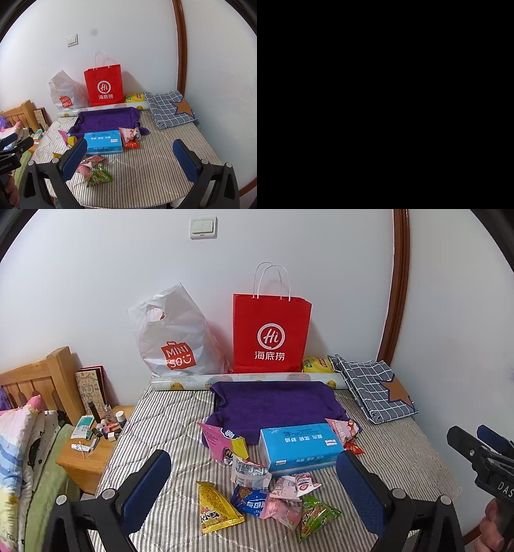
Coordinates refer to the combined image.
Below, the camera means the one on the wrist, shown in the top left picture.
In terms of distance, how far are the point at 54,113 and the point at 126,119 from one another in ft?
2.482

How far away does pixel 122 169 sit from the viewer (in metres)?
0.301

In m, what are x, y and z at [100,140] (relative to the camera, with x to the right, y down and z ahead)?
(-0.106, 0.135, 0.356)

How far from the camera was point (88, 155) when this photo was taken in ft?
1.155

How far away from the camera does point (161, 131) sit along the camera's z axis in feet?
1.509

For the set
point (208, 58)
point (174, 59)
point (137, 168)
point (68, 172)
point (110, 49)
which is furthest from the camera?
point (174, 59)

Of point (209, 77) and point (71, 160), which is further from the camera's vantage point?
point (209, 77)

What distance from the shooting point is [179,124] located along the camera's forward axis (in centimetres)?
48.9

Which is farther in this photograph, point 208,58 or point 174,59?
point 174,59

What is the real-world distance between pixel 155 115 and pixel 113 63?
450 millimetres

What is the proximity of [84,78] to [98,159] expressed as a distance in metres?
0.592

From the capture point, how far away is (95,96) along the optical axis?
0.644 meters

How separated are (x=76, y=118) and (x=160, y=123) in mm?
525

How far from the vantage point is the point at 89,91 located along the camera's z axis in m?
0.624

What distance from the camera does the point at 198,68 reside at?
50.8cm

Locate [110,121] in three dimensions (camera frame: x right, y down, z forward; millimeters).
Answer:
(-103, 95, 552)

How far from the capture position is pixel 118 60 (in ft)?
2.176
